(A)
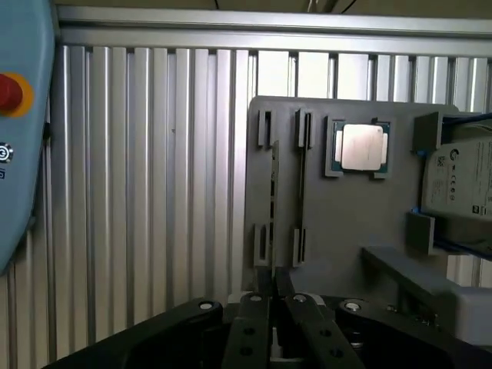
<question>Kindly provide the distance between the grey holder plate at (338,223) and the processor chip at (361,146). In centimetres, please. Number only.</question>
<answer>7.6</answer>
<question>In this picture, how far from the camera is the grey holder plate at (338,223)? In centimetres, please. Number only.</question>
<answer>29.8</answer>
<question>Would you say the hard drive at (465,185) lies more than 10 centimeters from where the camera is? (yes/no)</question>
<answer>Yes.</answer>
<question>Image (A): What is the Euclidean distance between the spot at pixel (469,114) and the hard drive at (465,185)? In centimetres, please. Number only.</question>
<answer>6.0</answer>
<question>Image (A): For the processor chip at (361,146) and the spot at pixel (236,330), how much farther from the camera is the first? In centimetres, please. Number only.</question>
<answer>19.5</answer>
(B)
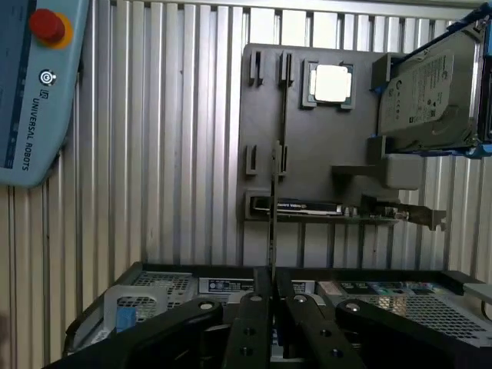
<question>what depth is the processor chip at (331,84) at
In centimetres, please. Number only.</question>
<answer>35.8</answer>
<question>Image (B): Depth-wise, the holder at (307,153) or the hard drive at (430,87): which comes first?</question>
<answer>hard drive</answer>
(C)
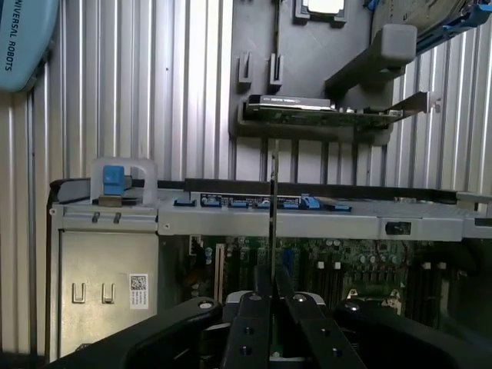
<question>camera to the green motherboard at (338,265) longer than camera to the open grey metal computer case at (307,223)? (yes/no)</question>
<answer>Yes.</answer>
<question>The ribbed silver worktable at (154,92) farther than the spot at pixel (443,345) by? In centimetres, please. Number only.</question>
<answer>28.5</answer>
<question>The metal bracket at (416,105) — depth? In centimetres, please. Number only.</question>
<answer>28.0</answer>
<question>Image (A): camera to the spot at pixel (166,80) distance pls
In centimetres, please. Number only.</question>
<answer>29.6</answer>
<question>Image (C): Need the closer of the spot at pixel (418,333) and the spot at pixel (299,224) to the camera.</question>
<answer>spot at pixel (418,333)</answer>
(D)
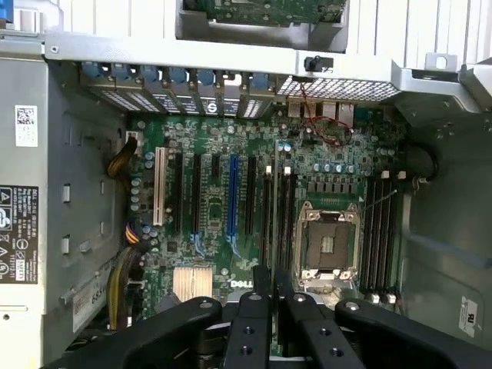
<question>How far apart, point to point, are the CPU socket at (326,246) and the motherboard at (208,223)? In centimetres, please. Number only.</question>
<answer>14.3</answer>
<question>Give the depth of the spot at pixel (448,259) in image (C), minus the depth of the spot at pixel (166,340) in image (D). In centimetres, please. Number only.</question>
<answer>29.1</answer>
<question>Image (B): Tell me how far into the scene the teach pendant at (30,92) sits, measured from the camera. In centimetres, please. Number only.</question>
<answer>32.0</answer>
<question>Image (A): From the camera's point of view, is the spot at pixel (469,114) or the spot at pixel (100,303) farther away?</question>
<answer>spot at pixel (100,303)</answer>
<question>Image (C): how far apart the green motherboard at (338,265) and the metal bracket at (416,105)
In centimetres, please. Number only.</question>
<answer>19.9</answer>
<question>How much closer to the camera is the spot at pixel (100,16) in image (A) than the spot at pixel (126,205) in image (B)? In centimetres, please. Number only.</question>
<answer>8.4</answer>
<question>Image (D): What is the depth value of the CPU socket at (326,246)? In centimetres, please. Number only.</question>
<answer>36.2</answer>
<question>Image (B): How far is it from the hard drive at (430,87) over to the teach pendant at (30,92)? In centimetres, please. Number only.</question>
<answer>40.5</answer>
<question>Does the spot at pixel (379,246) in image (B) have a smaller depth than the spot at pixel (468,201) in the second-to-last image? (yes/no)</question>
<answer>No.</answer>
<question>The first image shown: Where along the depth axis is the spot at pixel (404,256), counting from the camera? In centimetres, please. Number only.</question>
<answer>26.5</answer>
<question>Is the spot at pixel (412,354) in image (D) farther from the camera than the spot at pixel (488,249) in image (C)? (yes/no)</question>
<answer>No.</answer>
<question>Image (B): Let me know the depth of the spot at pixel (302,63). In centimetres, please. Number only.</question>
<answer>36.8</answer>
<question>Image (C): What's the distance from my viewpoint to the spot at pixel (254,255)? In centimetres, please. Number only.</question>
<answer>36.5</answer>
